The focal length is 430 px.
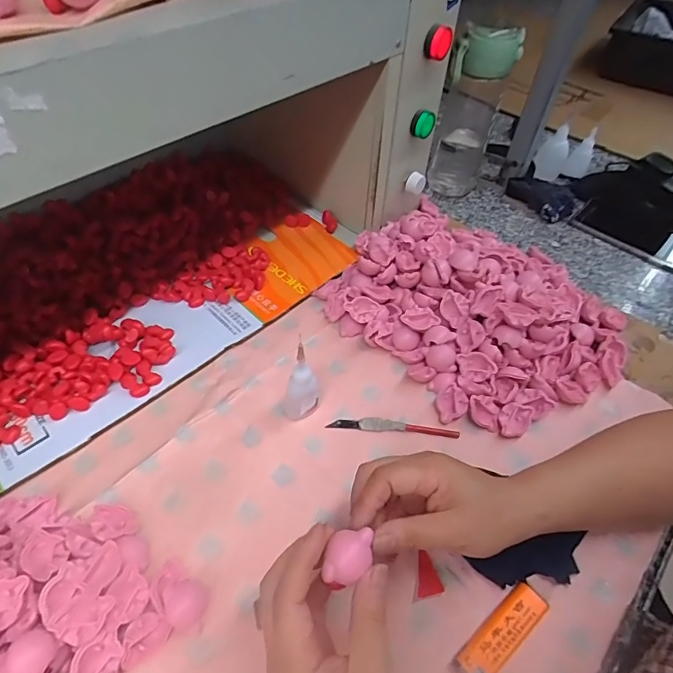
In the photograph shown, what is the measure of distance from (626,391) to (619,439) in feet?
0.359

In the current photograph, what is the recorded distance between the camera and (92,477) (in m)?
0.359

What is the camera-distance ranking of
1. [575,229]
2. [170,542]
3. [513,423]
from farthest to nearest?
[575,229] → [513,423] → [170,542]

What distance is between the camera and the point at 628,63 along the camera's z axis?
2.435ft

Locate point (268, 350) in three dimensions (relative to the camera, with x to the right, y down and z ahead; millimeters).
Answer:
(-72, 15, 454)

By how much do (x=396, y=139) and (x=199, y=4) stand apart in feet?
0.865

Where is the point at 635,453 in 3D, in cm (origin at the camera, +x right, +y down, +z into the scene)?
(22.6, 8.8, 33.5)

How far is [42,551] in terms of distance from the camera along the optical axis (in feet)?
0.977

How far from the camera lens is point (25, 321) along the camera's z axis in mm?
413

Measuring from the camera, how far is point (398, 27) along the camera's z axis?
374 mm

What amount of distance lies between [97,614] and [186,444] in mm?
137

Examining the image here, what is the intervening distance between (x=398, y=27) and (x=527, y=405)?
353mm

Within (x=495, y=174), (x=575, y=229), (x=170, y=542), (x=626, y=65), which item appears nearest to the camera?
(x=170, y=542)

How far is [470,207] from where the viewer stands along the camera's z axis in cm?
63.0

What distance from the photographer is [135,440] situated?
380mm

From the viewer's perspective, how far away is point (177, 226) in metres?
0.525

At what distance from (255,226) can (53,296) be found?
0.240 m

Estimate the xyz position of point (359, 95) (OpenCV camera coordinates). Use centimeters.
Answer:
(2.0, -21.7, 39.5)

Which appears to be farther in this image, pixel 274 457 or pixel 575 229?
pixel 575 229

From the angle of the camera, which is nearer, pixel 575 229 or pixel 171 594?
pixel 171 594

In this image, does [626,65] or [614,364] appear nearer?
[614,364]

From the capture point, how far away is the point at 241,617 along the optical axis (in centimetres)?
30.6

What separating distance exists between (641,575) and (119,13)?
53.3cm
